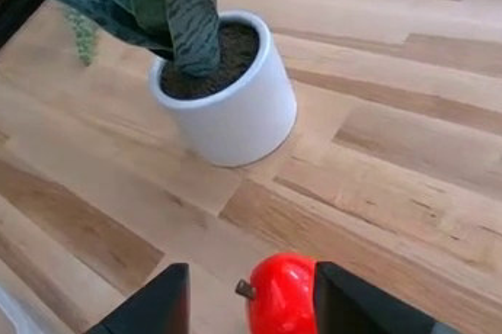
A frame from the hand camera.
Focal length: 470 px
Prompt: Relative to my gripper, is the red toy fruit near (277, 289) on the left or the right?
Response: right

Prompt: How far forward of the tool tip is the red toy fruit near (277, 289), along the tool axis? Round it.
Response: approx. 0.12 metres

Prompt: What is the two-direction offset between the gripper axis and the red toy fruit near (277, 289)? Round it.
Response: 0.02 metres to the right, then 0.08 metres down

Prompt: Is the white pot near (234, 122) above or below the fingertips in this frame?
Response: above

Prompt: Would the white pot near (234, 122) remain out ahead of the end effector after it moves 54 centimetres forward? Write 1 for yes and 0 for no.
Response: 0

